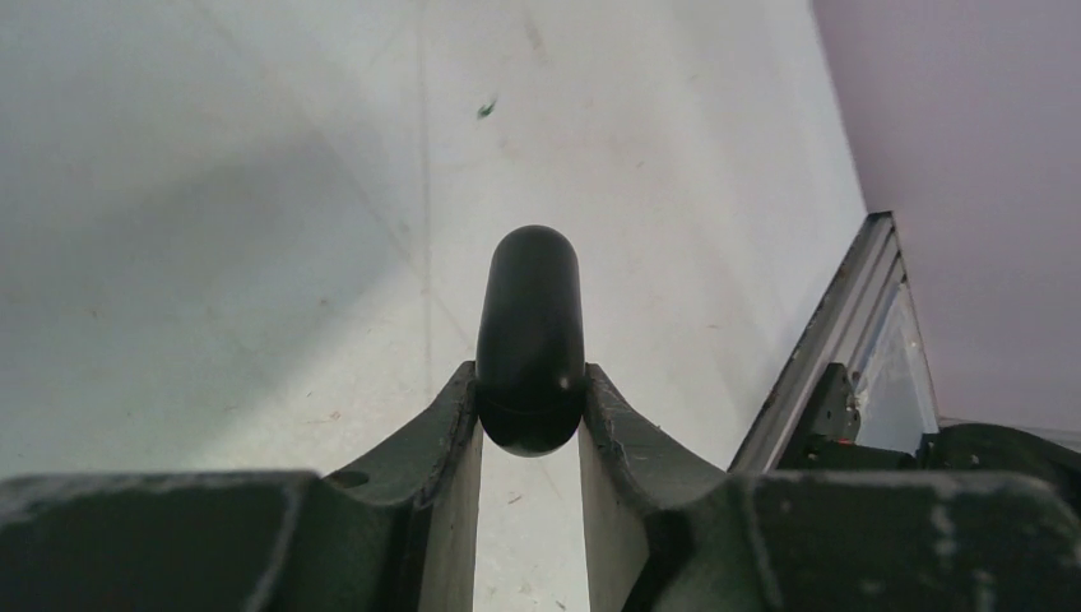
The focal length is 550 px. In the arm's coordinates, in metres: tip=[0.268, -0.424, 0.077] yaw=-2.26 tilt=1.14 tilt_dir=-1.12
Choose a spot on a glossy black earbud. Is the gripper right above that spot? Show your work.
Glossy black earbud: pixel (530, 347)
Going straight down, the gripper lands at: (415, 368)
Error right in the picture ~ -0.018 m, after correcting for the viewing angle (in raw pixels, the point is right of the landing spot)
Error up in the picture ~ 0.006 m
Picture right, in the arm's axes = (cos(yaw), sin(yaw)) = (cos(-2.26), sin(-2.26)) = (-0.636, -0.772)
Picture up, in the arm's axes = (-sin(yaw), cos(yaw)) = (0.772, -0.636)
Move = error right * picture right + error up * picture up = -0.018 * (-0.636, -0.772) + 0.006 * (0.772, -0.636) = (0.016, 0.010) m
Goal = tip + move = (0.268, -0.424) + (0.016, 0.010) = (0.284, -0.414) m
Length of the move = sqrt(0.016**2 + 0.010**2) = 0.019 m
Lined up (within 0.02 m)? 0.019 < 0.02, so yes
